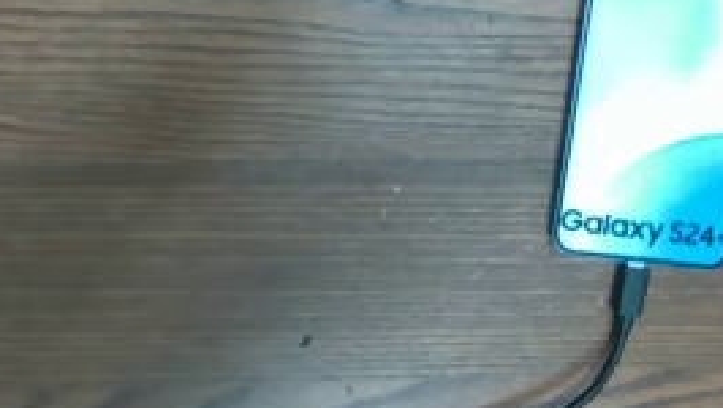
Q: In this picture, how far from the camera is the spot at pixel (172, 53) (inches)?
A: The estimated depth of the spot at pixel (172, 53) from the camera is 13.5 inches.
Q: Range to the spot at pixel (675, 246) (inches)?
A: From the lens, the spot at pixel (675, 246) is about 14.2 inches away.
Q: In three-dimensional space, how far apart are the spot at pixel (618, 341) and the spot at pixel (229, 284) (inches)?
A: A straight line from the spot at pixel (618, 341) to the spot at pixel (229, 284) would be 6.4 inches long.
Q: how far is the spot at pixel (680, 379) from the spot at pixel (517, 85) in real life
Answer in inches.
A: As the crow flies, the spot at pixel (517, 85) to the spot at pixel (680, 379) is 5.7 inches.
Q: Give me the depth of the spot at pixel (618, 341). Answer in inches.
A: In camera coordinates, the spot at pixel (618, 341) has a depth of 14.7 inches.
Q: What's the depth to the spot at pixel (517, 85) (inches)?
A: The image puts the spot at pixel (517, 85) at a depth of 13.9 inches.
